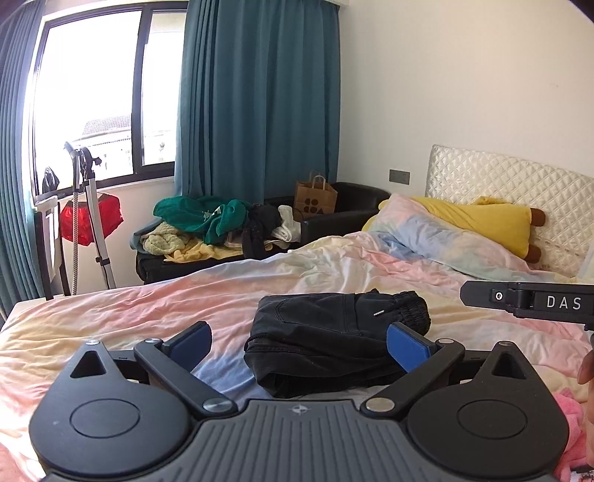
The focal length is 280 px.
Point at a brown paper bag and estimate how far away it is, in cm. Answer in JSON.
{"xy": [314, 196], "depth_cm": 191.4}
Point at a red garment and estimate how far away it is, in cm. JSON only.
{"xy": [110, 210], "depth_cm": 121.3}
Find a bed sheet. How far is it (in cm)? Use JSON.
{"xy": [223, 295], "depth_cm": 72.5}
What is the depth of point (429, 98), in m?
1.353
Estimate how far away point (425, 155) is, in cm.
150.0
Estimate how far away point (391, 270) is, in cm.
92.9
